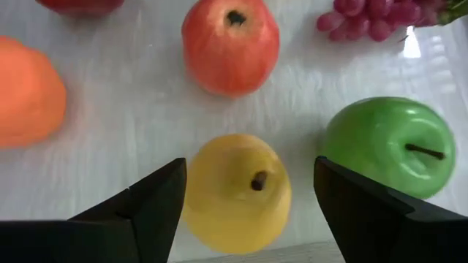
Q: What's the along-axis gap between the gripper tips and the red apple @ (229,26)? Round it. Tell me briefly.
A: Something like 6 cm.
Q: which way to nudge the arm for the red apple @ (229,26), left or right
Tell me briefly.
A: left
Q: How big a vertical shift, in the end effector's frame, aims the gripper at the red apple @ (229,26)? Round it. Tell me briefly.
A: Just 6 cm up.
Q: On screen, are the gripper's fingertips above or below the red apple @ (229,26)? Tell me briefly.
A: In the 2D image, the gripper's fingertips are below the red apple @ (229,26).
